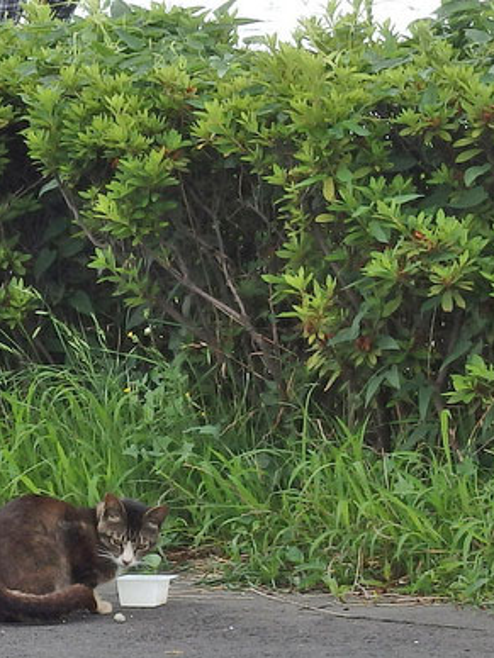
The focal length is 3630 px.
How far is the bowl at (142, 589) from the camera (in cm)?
664.5
